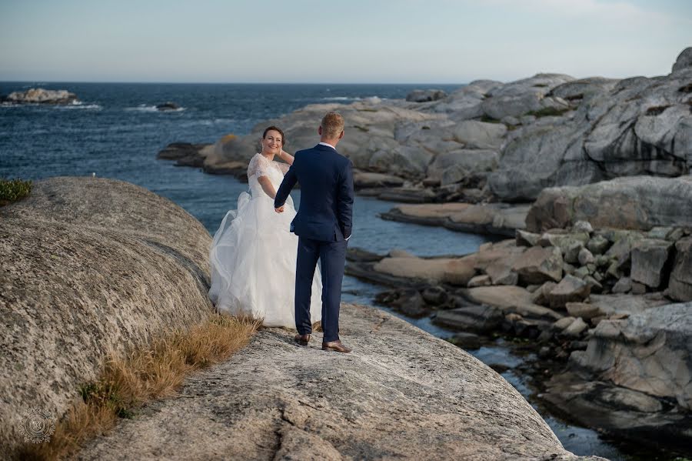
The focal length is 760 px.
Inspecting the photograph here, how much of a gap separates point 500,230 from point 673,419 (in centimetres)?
2091

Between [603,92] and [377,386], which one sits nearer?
[377,386]

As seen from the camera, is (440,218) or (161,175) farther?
(161,175)

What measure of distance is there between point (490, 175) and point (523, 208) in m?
4.73

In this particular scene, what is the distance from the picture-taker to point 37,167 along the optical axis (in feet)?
187

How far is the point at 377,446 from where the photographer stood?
5.75 meters

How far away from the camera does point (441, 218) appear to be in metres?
37.7

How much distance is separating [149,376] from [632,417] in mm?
10808

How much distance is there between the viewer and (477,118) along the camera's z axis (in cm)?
6200

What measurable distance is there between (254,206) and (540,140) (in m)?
32.1

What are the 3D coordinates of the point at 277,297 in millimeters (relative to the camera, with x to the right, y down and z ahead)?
(-790, 776, 8859)

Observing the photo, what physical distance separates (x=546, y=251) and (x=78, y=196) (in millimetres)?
16574

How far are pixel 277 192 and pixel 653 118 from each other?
28.6 metres

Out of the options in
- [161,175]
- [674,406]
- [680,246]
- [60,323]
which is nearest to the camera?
[60,323]

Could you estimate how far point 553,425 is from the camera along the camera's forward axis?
14.6 metres

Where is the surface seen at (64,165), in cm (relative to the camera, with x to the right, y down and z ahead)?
(-2199, -510, 5956)

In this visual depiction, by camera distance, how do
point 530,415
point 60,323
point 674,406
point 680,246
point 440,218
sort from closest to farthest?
point 60,323 → point 530,415 → point 674,406 → point 680,246 → point 440,218

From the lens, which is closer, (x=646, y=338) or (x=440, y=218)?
(x=646, y=338)

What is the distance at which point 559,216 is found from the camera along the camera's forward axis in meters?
28.9

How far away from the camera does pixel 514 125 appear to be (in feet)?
189

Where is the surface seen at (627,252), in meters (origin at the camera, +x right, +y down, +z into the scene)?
(8.41, 0.67, 22.84)

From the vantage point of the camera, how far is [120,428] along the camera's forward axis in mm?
5742

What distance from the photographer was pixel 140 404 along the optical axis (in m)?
6.09
